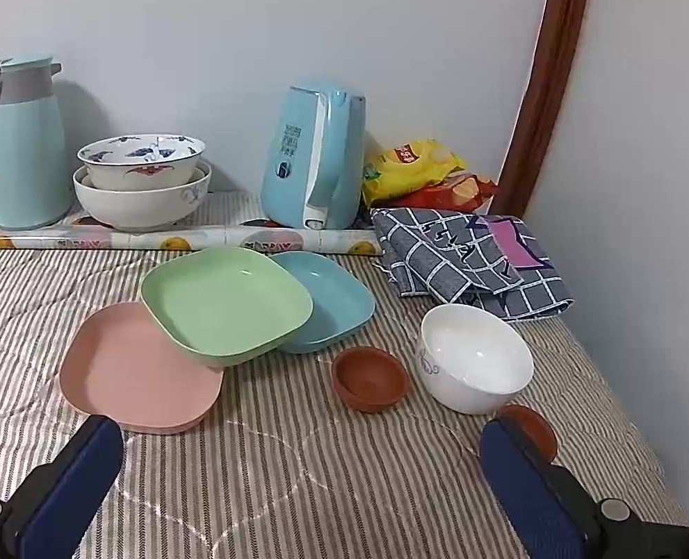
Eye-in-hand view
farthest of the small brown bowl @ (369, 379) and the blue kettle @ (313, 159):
the blue kettle
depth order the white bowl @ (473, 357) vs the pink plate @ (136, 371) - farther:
the white bowl
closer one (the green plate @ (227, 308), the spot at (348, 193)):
the green plate @ (227, 308)
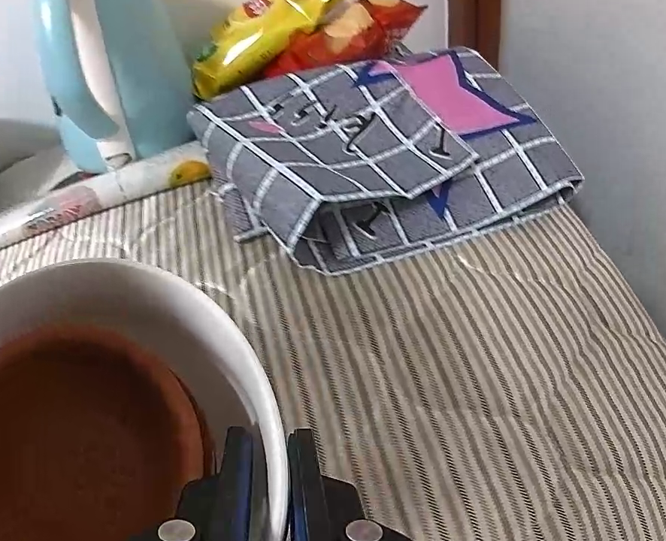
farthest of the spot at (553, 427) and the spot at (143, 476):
the spot at (553, 427)
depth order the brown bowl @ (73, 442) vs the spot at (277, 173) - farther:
the spot at (277, 173)
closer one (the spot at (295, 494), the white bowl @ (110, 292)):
the spot at (295, 494)
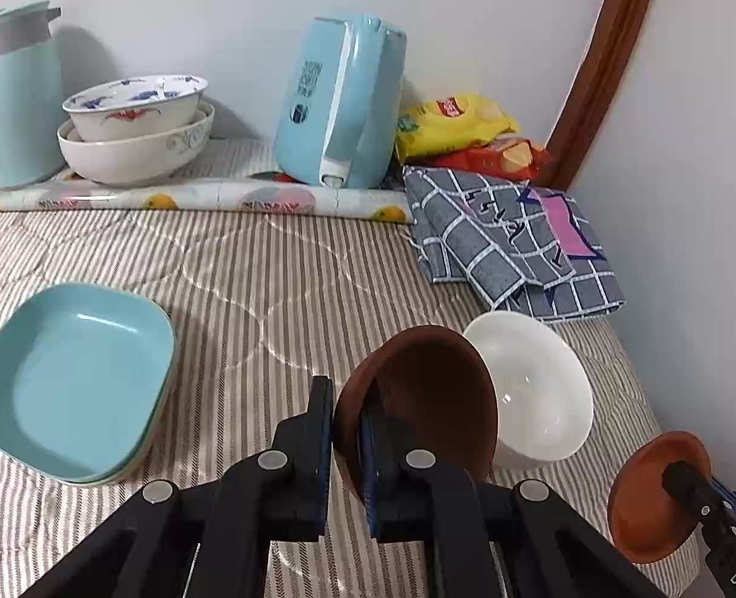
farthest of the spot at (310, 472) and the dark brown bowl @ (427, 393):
the dark brown bowl @ (427, 393)
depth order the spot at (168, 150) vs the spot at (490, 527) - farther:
the spot at (168, 150)
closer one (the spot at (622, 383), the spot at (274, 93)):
the spot at (622, 383)
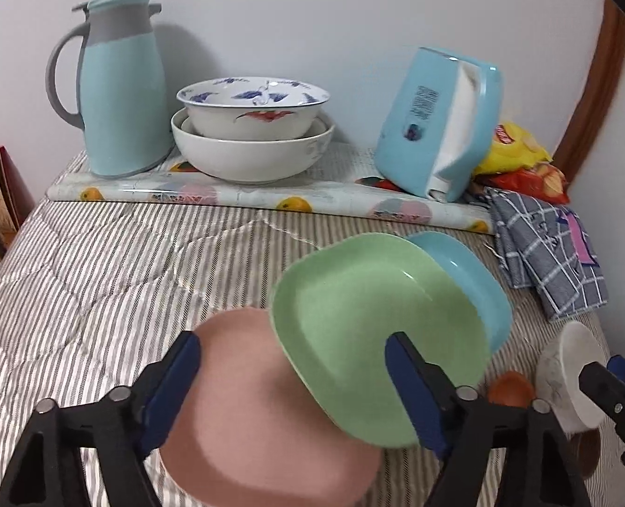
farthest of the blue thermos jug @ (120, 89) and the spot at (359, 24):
the spot at (359, 24)
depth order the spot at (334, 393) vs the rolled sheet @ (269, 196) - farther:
the rolled sheet @ (269, 196)
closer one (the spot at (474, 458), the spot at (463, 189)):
the spot at (474, 458)
